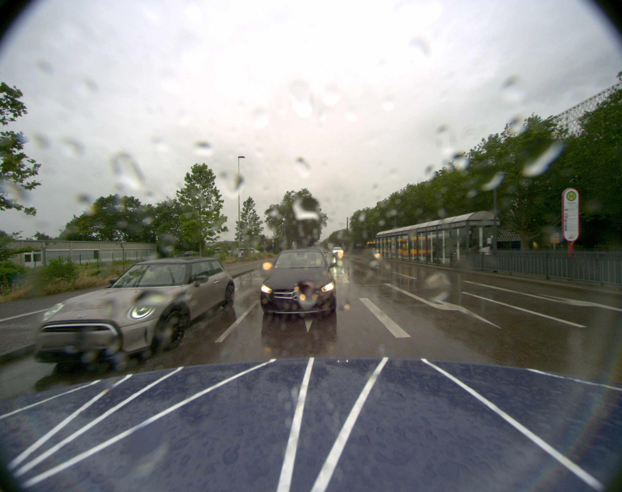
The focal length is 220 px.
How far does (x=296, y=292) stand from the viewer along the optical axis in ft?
14.8

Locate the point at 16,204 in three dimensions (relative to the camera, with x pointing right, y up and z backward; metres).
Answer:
(-9.82, 1.46, -7.26)

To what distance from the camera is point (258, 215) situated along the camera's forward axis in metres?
30.7

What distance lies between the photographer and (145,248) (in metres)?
51.2

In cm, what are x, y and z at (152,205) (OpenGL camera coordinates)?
(-4241, 1144, -5803)

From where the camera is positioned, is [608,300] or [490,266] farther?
[490,266]

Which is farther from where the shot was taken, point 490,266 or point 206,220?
point 206,220

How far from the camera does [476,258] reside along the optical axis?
1107 centimetres

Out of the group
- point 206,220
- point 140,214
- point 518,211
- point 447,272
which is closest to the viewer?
point 447,272

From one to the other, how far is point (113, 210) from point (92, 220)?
10.3 m

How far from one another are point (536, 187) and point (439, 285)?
97.5ft

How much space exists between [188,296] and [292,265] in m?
3.44

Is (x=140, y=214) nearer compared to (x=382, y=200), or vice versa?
(x=140, y=214)

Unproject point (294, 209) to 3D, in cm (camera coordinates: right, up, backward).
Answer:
(-450, 987, -5522)

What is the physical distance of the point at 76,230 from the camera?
2192 inches

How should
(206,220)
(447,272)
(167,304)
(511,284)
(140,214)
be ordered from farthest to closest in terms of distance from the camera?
(140,214) → (206,220) → (447,272) → (511,284) → (167,304)

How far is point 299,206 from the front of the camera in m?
58.4

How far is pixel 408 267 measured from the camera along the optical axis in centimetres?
1638

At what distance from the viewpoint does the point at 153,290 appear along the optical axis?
161 inches

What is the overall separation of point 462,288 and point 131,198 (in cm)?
7598

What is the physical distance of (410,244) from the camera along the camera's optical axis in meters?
18.5

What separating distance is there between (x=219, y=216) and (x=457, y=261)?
18788mm

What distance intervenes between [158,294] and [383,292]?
21.7ft
